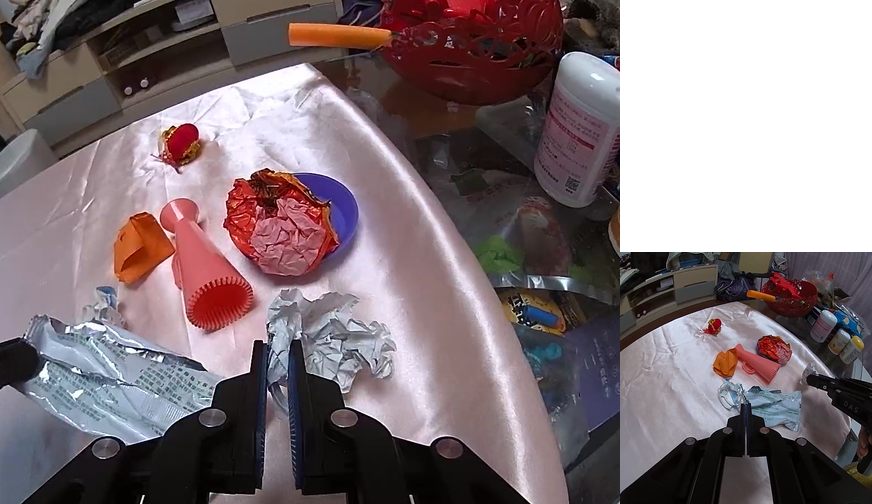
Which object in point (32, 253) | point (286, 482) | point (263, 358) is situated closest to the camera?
point (263, 358)

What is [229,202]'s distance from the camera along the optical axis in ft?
0.64

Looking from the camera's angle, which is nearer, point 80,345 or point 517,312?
point 80,345

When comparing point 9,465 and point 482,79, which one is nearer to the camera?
point 9,465

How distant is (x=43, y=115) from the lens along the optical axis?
3.446 feet

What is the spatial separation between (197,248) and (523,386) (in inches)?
7.11

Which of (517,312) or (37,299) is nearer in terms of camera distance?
(37,299)

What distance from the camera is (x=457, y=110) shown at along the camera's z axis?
28.9cm

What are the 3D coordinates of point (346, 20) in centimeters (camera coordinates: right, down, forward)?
(17.2, -92.8, 113.9)

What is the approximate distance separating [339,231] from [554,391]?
0.20 m

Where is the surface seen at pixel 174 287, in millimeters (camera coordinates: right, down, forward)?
(-86, 22, 205)

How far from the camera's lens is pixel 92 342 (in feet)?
0.44

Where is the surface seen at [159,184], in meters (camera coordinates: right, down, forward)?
(-0.131, -0.061, 0.276)

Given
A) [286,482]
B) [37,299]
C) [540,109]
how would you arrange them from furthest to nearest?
1. [540,109]
2. [37,299]
3. [286,482]

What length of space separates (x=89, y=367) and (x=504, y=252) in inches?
12.73

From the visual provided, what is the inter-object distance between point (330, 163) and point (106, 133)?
1.44 metres

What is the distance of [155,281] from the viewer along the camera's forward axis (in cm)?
21.0

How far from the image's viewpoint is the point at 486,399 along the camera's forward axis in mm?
125

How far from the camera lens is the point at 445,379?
14.0 cm

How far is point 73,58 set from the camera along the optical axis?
3.085ft

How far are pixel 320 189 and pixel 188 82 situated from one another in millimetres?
1306

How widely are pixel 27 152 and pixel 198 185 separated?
3.760 feet

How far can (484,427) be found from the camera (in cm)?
11.9
